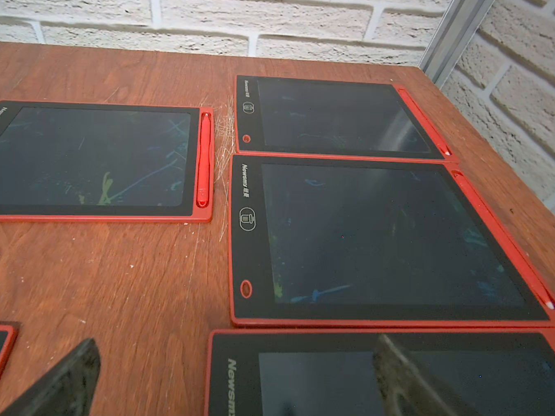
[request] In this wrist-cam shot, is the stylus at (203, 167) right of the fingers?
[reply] nope
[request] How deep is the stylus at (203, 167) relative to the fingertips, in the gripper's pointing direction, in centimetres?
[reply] Looks like 16 cm.
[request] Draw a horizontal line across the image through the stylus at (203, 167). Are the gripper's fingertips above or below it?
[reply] In the image, the gripper's fingertips are below the stylus at (203, 167).
